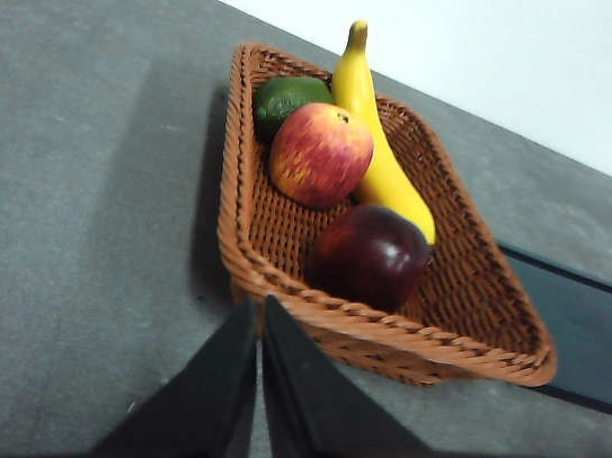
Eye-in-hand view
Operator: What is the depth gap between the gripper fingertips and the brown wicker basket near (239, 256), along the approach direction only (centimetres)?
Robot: 9.8 centimetres
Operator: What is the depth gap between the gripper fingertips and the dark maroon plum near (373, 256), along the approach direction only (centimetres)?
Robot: 14.2 centimetres
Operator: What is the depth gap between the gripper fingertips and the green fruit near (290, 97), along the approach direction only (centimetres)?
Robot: 29.0 centimetres
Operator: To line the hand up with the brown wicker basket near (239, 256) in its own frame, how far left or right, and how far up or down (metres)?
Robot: 0.010 metres left, then 0.037 metres down
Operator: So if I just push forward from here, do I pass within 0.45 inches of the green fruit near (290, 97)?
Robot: Nope
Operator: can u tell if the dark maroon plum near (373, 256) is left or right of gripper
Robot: Right
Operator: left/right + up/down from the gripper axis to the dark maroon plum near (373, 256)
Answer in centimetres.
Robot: 6.1 centimetres right, then 6.0 centimetres down
